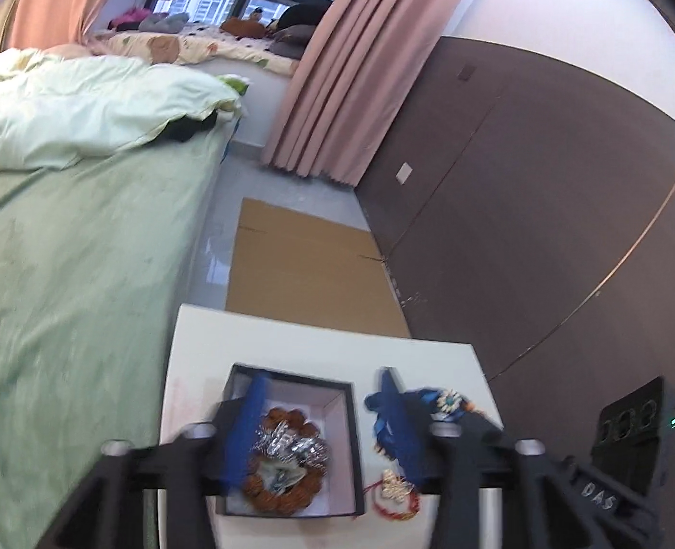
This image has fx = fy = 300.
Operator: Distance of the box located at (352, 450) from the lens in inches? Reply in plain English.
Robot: Roughly 8.1 inches.
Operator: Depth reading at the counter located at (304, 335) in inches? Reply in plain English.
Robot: The camera is 13.1 inches from the counter located at (304, 335).
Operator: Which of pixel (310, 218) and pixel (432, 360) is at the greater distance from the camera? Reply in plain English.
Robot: It would be pixel (310, 218).
